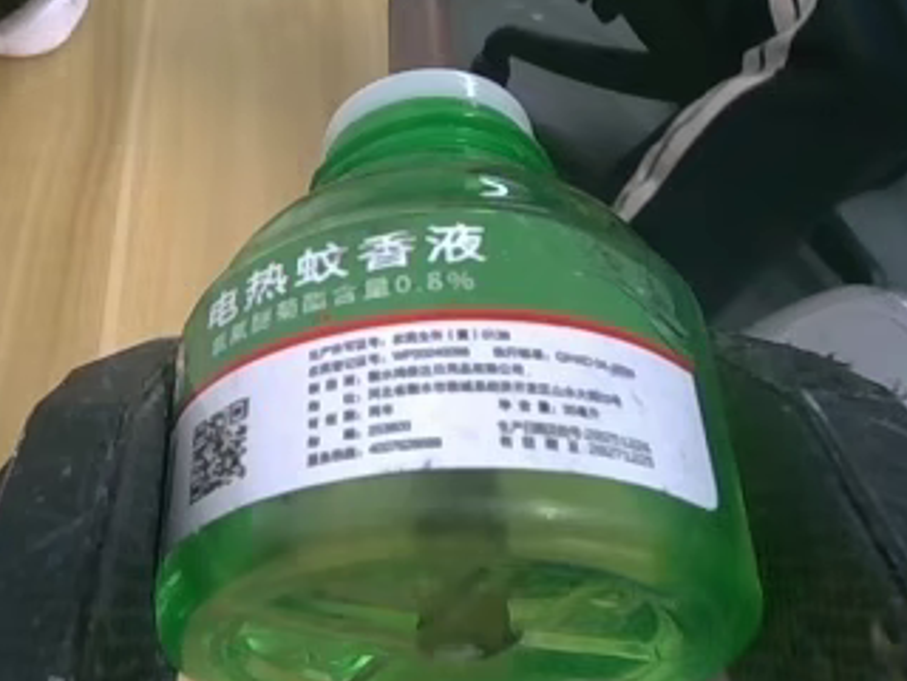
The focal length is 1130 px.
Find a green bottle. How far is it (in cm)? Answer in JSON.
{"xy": [452, 421], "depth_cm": 6.6}
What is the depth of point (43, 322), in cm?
32.3
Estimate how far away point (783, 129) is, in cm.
90.2
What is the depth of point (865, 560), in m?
0.063
